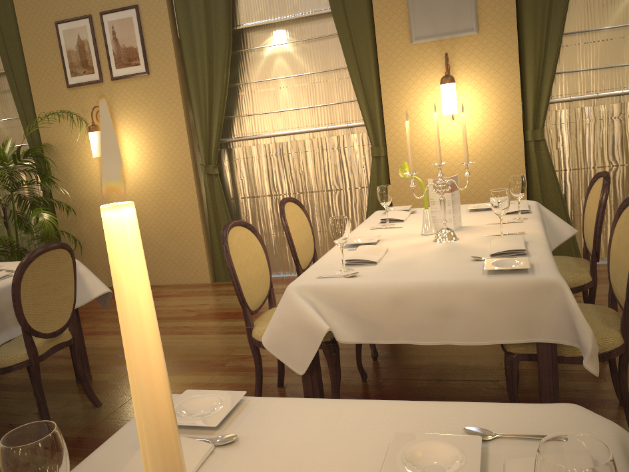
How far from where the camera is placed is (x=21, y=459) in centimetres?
80

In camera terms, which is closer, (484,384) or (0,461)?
(0,461)

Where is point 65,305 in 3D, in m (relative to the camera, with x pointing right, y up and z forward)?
(-1.29, -0.36, 3.07)

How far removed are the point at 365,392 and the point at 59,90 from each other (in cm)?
448

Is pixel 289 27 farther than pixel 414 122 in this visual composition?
Yes

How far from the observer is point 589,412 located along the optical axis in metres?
1.14

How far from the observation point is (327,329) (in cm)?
214

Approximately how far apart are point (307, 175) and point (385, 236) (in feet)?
7.98

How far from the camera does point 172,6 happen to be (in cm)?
534

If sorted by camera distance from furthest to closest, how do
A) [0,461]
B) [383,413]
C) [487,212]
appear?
[487,212] > [383,413] > [0,461]

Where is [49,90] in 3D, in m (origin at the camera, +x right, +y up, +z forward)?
(-2.60, 1.43, 5.80)

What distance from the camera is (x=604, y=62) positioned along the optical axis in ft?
14.9

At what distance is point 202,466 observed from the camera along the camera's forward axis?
1122 millimetres

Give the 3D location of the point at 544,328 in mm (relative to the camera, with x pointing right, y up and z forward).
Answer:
(817, -328, 2090)

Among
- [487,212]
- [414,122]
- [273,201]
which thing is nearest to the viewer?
[487,212]

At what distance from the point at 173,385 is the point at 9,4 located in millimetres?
4457

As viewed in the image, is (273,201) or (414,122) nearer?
(414,122)

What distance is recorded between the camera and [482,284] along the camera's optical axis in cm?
211

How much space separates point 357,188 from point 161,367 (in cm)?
502

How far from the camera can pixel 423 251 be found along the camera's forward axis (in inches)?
104

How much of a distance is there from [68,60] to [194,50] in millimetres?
1326

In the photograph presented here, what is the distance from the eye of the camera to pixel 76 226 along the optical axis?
6.05 meters

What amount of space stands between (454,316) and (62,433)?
2083 millimetres
